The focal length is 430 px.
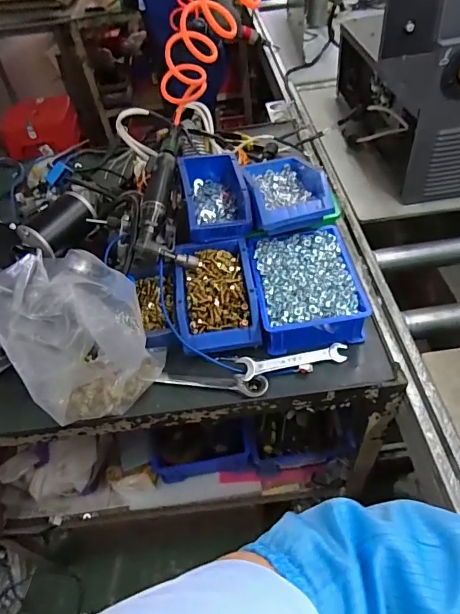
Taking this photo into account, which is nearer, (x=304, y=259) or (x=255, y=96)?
(x=304, y=259)

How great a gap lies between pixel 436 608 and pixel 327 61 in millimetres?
1486

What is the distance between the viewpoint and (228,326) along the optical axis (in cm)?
61.5

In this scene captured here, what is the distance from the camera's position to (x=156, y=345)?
0.629 m

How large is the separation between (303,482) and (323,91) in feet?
3.381

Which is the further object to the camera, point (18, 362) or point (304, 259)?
point (304, 259)

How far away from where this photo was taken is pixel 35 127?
1.864m

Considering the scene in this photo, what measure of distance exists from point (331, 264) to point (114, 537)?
1089mm

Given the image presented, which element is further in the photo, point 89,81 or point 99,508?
point 89,81

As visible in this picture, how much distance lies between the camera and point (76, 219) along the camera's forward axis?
0.706m

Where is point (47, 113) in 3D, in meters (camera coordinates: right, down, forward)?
(-0.806, -0.851, 1.884)

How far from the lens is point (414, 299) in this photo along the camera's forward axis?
1262mm

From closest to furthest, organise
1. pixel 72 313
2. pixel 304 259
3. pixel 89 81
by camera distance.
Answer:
pixel 72 313, pixel 304 259, pixel 89 81

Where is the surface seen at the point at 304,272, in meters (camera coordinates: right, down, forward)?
(0.110, -0.051, 0.633)

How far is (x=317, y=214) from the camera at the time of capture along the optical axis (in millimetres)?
658

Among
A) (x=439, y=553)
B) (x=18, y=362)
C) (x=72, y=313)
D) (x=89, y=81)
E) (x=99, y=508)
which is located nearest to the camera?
(x=439, y=553)

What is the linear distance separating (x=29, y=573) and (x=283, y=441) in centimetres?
82.0

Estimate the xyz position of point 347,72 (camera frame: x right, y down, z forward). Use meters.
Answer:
(0.305, -0.607, 1.105)

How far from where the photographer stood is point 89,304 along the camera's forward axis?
549 mm

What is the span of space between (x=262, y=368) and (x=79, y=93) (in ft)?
7.109

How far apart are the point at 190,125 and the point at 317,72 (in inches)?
22.66

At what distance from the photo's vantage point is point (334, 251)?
66.2 cm

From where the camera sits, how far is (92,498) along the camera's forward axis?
908 millimetres
